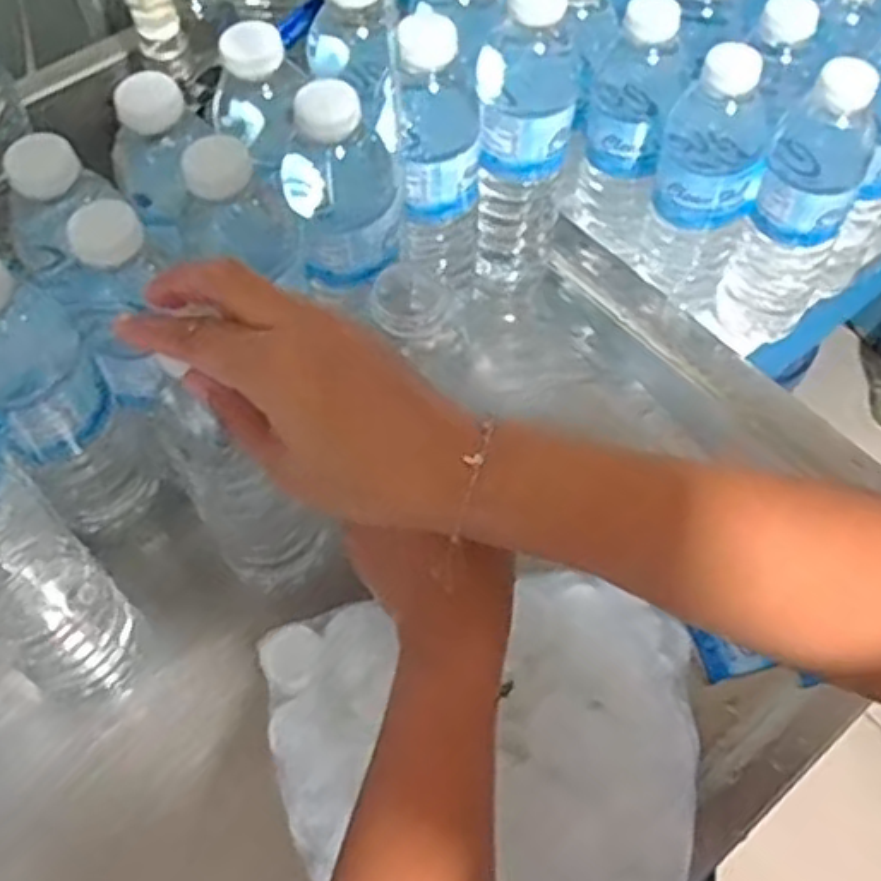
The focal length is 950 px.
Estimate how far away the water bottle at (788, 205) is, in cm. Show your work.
Endpoints: (862, 59), (736, 352)
True size ≈ 20.6 cm
Apparent size = sqrt((862 - 736)^2 + (352 - 59)^2) = 319 px
Distance = focal length * true size / apparent size = 950 * 20.6 / 319 = 61.3 cm
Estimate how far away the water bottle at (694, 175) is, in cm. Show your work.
Endpoints: (744, 42), (672, 302)
True size ≈ 17.1 cm
Apparent size = sqrt((744 - 672)^2 + (302 - 42)^2) = 270 px
Distance = focal length * true size / apparent size = 950 * 17.1 / 270 = 60.2 cm
